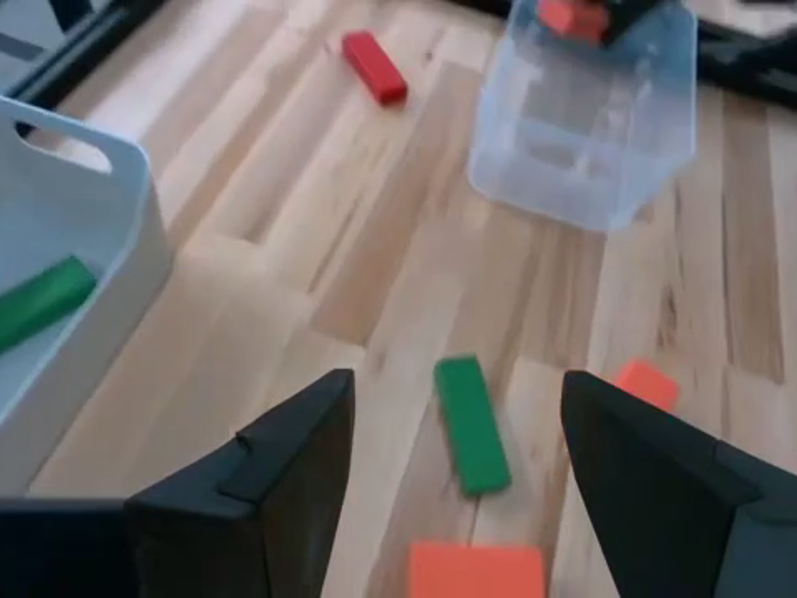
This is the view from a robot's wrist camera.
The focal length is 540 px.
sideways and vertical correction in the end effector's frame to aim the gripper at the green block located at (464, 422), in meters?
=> right: 0.014, then down: 0.105
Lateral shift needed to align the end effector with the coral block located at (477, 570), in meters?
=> right: 0.016
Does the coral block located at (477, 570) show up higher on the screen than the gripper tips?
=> No.
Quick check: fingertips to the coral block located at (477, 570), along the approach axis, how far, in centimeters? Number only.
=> 9.1
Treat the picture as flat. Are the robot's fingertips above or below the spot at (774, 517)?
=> Above.
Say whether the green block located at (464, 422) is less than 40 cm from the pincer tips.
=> Yes.
